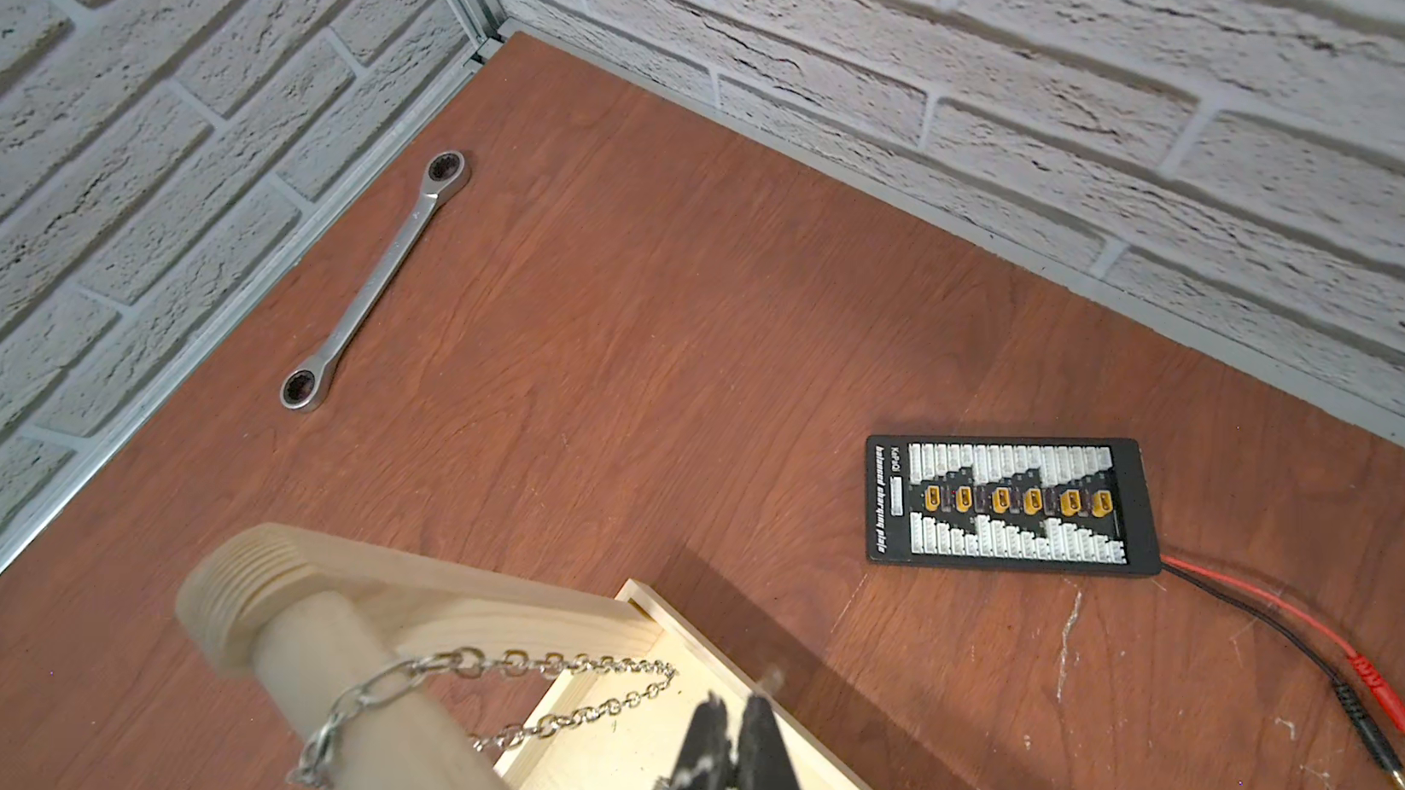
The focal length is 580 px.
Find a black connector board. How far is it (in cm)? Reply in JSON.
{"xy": [972, 500], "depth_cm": 31.1}
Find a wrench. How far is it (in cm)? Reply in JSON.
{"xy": [306, 383], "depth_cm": 42.5}
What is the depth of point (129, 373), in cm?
48.0
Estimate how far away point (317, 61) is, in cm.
48.7
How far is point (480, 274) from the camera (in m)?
0.44
